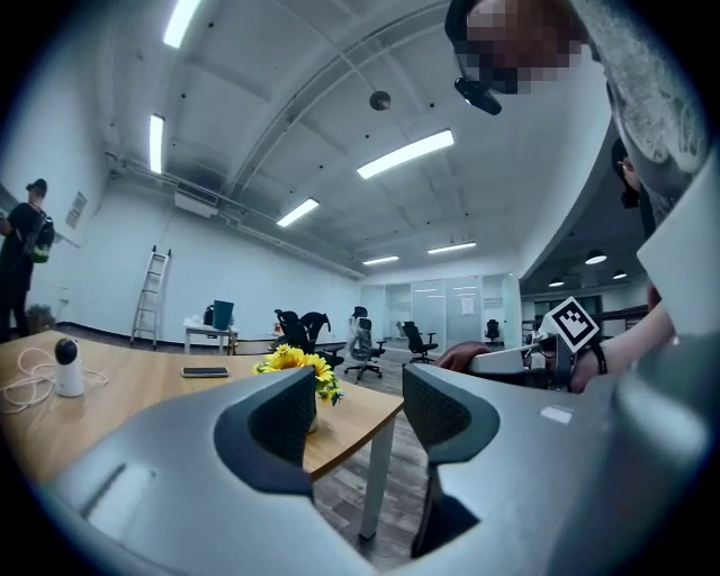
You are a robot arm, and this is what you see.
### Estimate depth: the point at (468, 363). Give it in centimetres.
Around 20.1 centimetres.

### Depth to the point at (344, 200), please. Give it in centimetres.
Around 357.4 centimetres.

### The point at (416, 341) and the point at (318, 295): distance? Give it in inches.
Around 120.0 inches.

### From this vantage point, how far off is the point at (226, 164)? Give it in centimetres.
Around 216.7 centimetres.

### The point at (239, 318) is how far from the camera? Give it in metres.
Around 3.230 metres.

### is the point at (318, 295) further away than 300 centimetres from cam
Yes.

